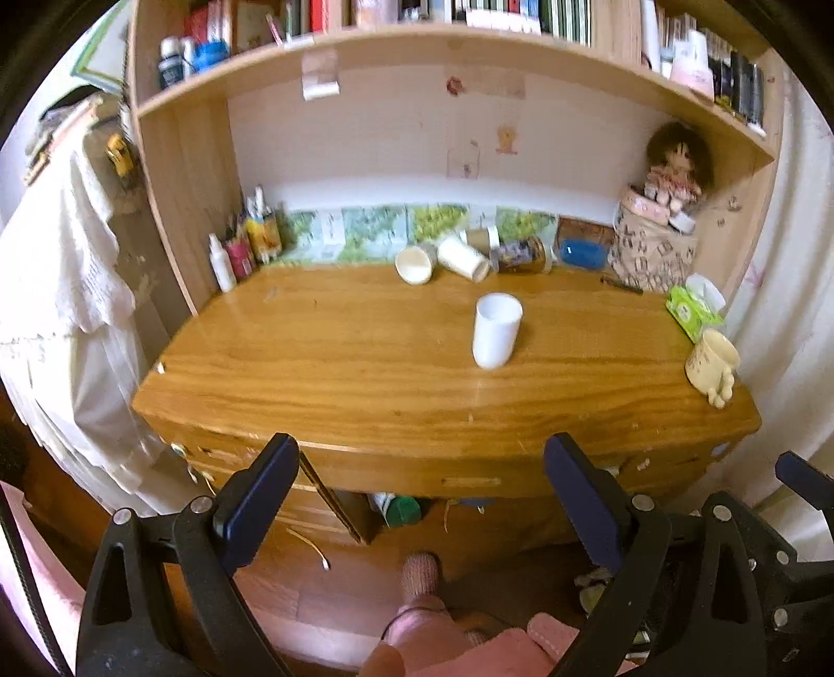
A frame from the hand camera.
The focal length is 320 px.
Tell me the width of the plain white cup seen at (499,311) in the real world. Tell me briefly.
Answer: About 2.2 inches across.
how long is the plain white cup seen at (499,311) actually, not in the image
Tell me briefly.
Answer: Roughly 4.1 inches at its longest.
